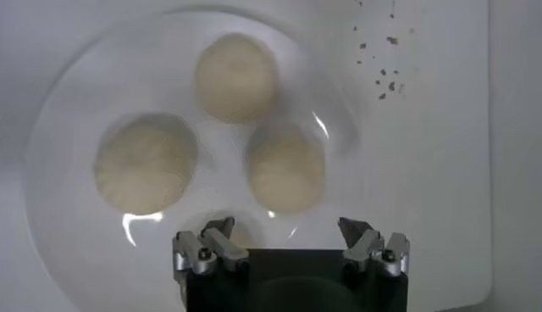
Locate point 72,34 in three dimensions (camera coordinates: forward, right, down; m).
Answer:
(0.259, -0.190, -0.116)

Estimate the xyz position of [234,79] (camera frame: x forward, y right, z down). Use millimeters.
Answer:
(285, -41, -80)

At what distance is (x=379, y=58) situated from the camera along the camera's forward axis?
33.1cm

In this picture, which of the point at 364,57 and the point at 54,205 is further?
the point at 364,57

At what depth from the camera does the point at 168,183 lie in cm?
28.0

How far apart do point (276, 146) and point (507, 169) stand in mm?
289

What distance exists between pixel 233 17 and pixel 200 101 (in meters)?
0.088

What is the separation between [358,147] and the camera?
32.6 centimetres

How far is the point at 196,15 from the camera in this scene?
0.262m

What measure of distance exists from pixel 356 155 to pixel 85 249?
0.978 ft

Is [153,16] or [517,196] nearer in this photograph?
[153,16]

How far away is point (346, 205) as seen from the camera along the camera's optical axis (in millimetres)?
324

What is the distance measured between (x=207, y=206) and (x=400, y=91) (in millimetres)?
265

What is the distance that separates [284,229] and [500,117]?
1.002 ft

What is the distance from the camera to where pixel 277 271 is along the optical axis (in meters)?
0.148

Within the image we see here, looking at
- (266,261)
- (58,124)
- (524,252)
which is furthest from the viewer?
(524,252)

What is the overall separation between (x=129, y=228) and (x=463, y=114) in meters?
0.416

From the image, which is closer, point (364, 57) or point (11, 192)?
point (11, 192)

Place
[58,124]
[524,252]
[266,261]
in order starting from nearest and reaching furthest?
[266,261]
[58,124]
[524,252]

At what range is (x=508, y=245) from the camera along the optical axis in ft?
1.111

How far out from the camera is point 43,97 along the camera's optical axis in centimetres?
25.5

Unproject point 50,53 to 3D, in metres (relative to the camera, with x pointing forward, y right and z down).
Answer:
(0.255, -0.208, -0.096)

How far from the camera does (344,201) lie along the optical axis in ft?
1.062
